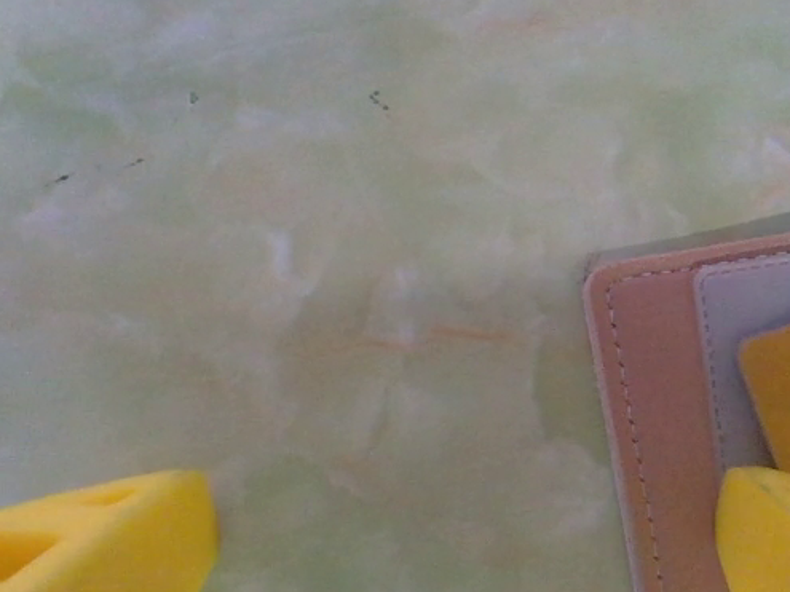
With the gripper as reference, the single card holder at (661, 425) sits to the right.
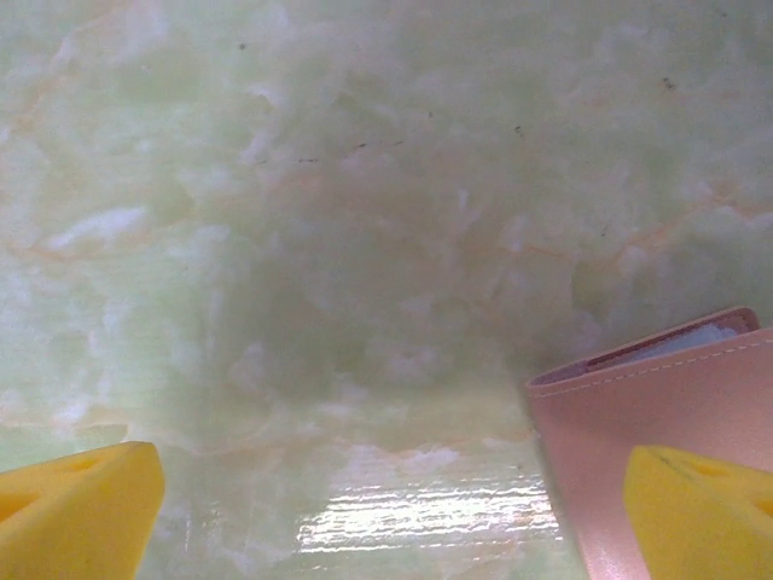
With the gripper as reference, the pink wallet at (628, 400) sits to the right.
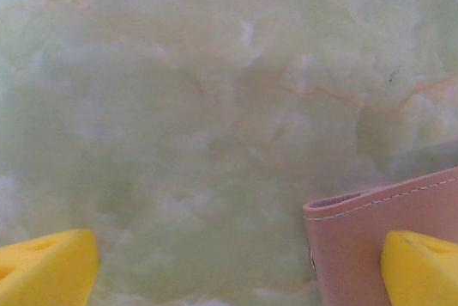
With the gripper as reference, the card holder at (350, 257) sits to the right.
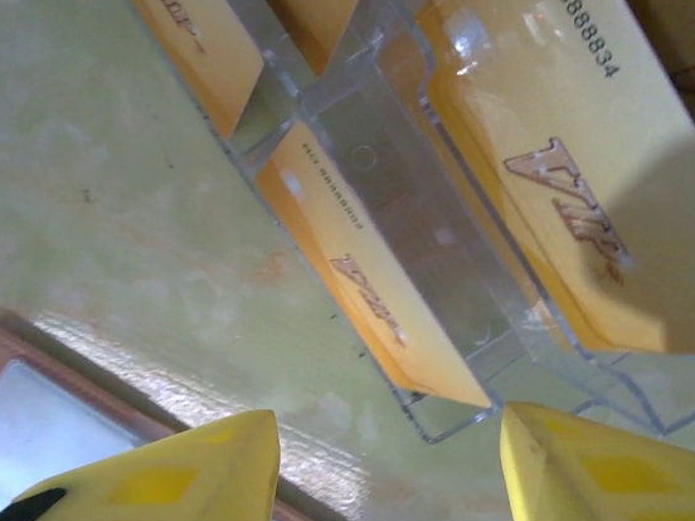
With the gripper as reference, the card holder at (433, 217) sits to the right.
